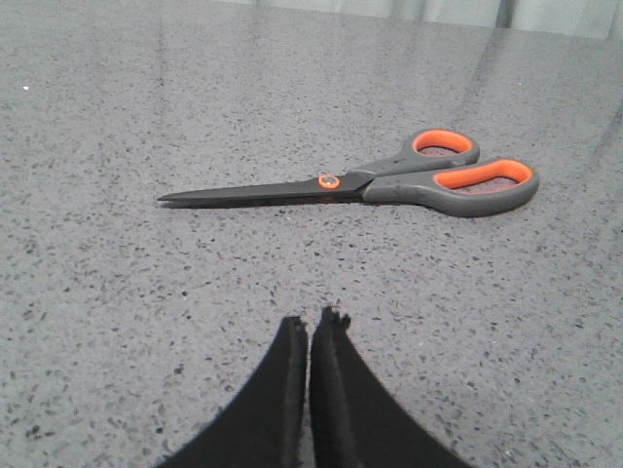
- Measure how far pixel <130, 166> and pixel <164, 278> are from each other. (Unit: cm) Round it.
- ~9 cm
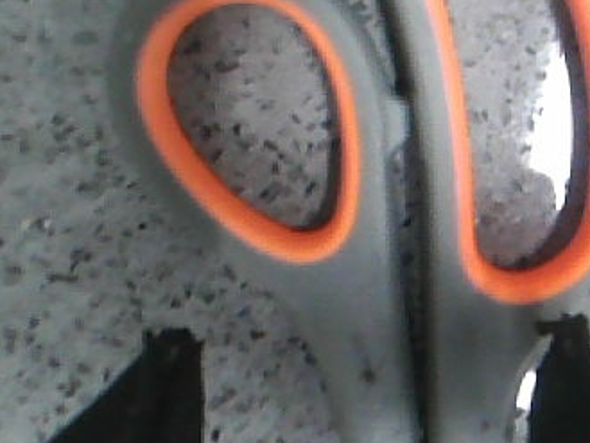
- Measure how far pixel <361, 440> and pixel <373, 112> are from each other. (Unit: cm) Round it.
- ~5 cm
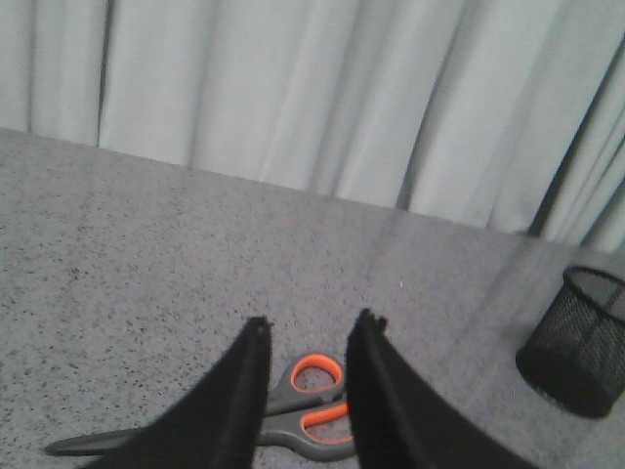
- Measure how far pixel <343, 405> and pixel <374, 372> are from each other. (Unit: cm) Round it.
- ~24 cm
